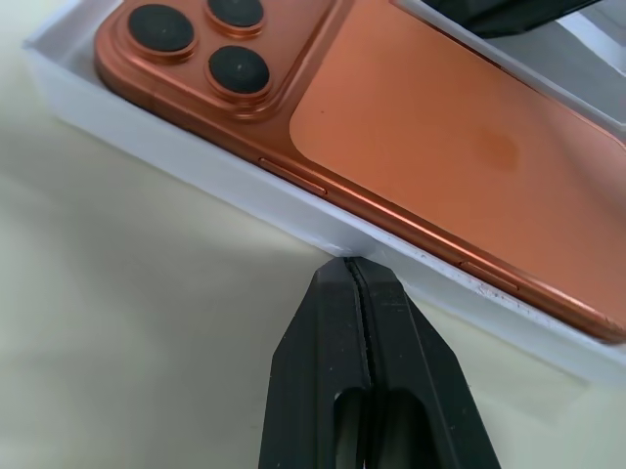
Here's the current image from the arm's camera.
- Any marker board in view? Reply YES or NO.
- NO
- Is there a white box in view? Reply YES or NO.
- YES
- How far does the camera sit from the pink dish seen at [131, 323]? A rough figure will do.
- I don't see a pink dish.
- depth of point [528, 380]
A rough figure will do.
- Approximately 107 mm.
